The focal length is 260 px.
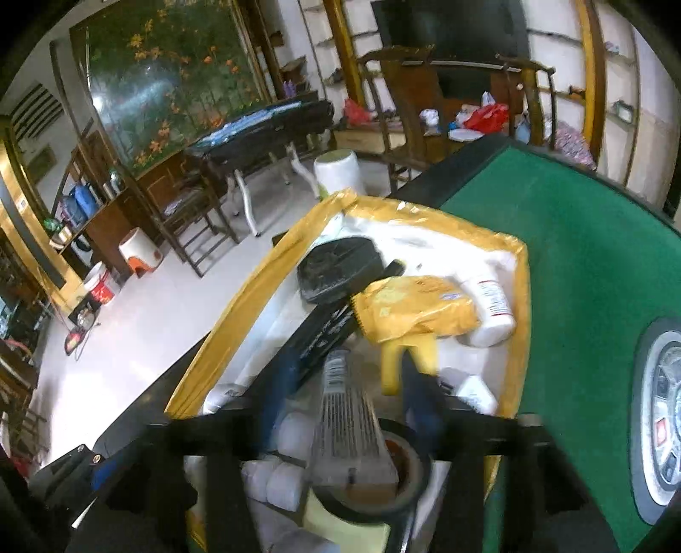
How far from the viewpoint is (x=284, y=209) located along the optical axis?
182.7 centimetres

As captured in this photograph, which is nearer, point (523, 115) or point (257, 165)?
point (523, 115)

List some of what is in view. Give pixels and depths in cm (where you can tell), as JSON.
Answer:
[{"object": "tape roll", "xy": [413, 488]}, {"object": "yellow packet", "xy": [417, 306], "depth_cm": 13.5}, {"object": "grey tube", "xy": [345, 426], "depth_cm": 9.0}]

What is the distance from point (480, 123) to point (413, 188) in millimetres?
1645

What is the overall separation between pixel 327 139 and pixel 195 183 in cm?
138.9

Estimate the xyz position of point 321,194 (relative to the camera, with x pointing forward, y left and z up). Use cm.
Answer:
(160.8, 13.6, 59.5)

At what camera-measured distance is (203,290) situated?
1413 mm

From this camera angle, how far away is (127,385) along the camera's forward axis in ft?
3.418

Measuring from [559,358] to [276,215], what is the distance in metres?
1.866

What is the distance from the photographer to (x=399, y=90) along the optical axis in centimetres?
71.6

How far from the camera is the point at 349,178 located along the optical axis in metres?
1.449

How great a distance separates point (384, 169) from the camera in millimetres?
1998

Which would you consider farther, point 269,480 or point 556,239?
point 556,239

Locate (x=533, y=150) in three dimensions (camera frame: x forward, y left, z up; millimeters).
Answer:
(363, -380, 272)

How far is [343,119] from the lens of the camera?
2193 mm

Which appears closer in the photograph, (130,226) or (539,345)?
(539,345)

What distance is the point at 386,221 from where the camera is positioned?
0.220 m

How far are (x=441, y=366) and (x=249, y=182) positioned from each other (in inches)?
106.80
